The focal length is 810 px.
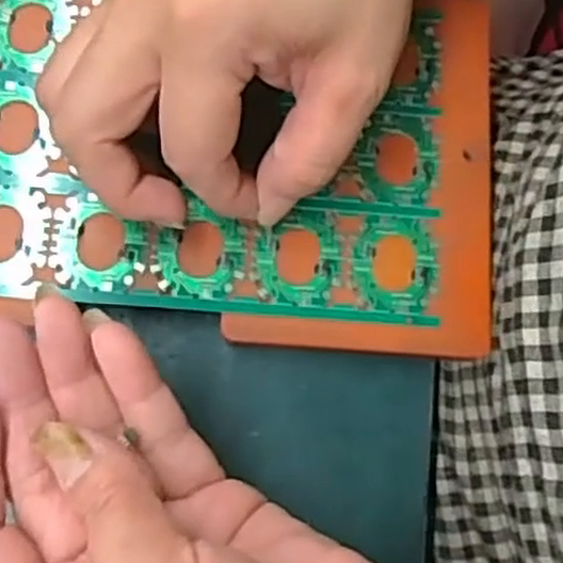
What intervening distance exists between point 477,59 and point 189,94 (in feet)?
0.441

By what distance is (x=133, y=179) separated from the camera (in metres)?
0.246

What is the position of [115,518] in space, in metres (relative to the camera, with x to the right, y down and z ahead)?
(-0.040, 0.057, 0.195)

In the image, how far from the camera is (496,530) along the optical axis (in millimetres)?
297

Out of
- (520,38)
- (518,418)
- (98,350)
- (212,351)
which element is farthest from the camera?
(520,38)

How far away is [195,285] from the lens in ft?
0.909

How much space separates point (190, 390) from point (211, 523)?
6.9cm

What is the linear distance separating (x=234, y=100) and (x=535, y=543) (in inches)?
6.46

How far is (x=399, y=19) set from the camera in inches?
9.14

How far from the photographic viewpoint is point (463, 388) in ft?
1.018

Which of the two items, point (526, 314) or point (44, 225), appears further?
point (44, 225)

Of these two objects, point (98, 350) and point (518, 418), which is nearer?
point (98, 350)

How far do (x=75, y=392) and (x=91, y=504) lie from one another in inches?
1.34

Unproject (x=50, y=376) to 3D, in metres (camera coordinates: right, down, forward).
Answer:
(-0.063, 0.026, 0.221)

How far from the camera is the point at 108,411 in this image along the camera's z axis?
0.227 m

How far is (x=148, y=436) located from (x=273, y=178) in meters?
0.087

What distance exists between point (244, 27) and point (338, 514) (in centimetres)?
16.4

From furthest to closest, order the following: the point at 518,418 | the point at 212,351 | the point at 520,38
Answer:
the point at 520,38
the point at 212,351
the point at 518,418

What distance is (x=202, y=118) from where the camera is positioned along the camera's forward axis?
225 mm

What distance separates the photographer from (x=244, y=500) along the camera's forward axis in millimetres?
235

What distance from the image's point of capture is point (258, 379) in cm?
29.0

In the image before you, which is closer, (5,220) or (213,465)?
(213,465)

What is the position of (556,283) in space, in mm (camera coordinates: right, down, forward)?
(81, 0, 241)
